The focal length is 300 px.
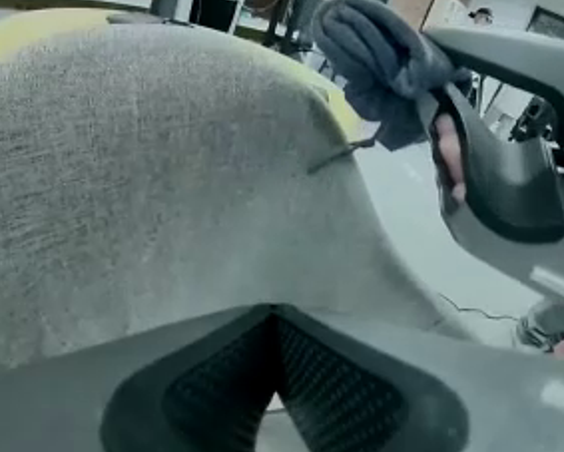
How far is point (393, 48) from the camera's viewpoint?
0.417 ft

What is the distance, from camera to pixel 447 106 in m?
0.15

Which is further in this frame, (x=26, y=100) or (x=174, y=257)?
(x=174, y=257)

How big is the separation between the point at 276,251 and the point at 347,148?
0.10 m

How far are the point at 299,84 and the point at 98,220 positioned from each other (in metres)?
0.15

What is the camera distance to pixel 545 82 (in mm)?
104

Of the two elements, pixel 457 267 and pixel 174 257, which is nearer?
pixel 174 257

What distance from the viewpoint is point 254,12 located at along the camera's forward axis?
232.8 centimetres

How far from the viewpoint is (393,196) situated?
1.88 meters

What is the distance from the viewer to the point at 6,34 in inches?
8.99

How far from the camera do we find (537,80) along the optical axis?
0.347 feet

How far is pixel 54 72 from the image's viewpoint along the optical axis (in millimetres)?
107

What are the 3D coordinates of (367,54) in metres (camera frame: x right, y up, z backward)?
(0.045, 0.084, -0.132)

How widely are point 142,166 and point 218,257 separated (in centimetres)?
9.7

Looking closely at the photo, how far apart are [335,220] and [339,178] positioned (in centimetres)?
3.6

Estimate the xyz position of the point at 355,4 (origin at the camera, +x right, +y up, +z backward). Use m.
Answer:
(0.037, 0.104, -0.117)

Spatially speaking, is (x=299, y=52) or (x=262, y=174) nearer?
(x=262, y=174)

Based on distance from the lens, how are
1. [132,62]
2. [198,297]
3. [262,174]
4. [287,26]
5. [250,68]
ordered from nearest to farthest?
[132,62], [250,68], [262,174], [198,297], [287,26]

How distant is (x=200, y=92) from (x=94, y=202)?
8.8 centimetres

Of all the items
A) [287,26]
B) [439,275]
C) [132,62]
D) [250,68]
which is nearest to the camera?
[132,62]

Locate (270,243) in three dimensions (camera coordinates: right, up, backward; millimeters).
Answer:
(-9, -14, -241)

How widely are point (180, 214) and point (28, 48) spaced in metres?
0.13

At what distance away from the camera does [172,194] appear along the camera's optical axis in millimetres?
181
